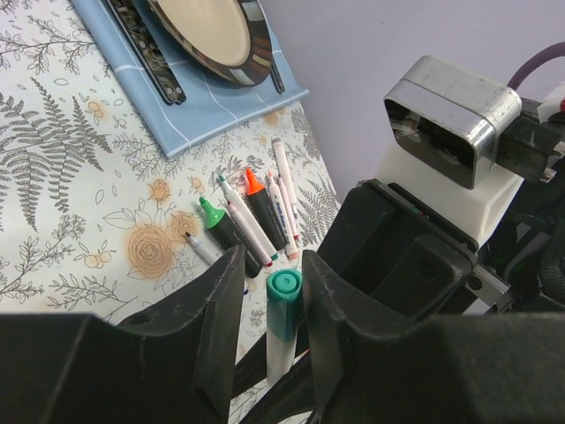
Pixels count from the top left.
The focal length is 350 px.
Question: How far off is point x=59, y=108 from whoever took this picture?
(1) 57.2 centimeters
(2) 25.3 centimeters
(3) 38.0 centimeters
(4) 86.0 centimeters
Answer: 2

Question: Compared with point x=230, y=26, is point x=334, y=405 farther from the camera?
(1) Yes
(2) No
Answer: 2

Question: For the log: distance between point x=230, y=26 and point x=380, y=299?
(1) 72.0 centimeters
(2) 42.1 centimeters
(3) 24.6 centimeters
(4) 123.0 centimeters
Answer: 2

Question: How far away does point x=380, y=299 sit from the point where this was shot?
(1) 9.2 centimeters
(2) 14.9 centimeters
(3) 3.5 centimeters
(4) 5.7 centimeters
Answer: 2

Question: Is point x=433, y=84 nearer than 7 centimeters to the camera or not?
(1) Yes
(2) No
Answer: 2

Question: What depth would a depth sensor at the camera report for point x=493, y=282?
(1) 7.7 centimeters
(2) 14.0 centimeters
(3) 2.3 centimeters
(4) 4.2 centimeters
Answer: 2

Question: how far away is point x=444, y=64 from point x=433, y=84
Give it in centimetres.
Answer: 0.9 centimeters

Question: Say the depth of point x=444, y=64.
(1) 37.9 centimeters
(2) 7.0 centimeters
(3) 21.6 centimeters
(4) 12.3 centimeters
Answer: 4

